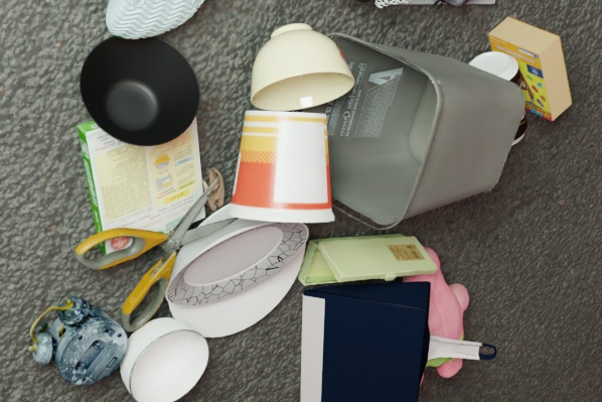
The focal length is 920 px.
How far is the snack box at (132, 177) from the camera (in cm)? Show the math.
Edges: (85, 177), (202, 177)
True size: about 13.0 cm
Size in pixels = 202 - 85 = 117 px
Distance from the camera = focal length * true size / size in pixels = 920 * 13.0 / 117 = 102.2 cm
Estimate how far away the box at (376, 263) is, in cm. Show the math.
Edges: (298, 274), (435, 264)
True size: about 19.4 cm
Size in pixels = sqrt((435 - 298)^2 + (274 - 264)^2) = 137 px
Distance from the camera = focal length * true size / size in pixels = 920 * 19.4 / 137 = 130.3 cm
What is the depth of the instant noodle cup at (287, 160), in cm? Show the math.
Edges: (281, 111), (281, 222)
True size: about 12.9 cm
Size in pixels = 222 - 111 = 111 px
Distance from the camera = focal length * true size / size in pixels = 920 * 12.9 / 111 = 106.9 cm
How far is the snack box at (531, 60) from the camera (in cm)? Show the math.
Edges: (507, 17), (565, 110)
True size: about 15.3 cm
Size in pixels = sqrt((565 - 507)^2 + (110 - 17)^2) = 110 px
Distance from the camera = focal length * true size / size in pixels = 920 * 15.3 / 110 = 128.0 cm
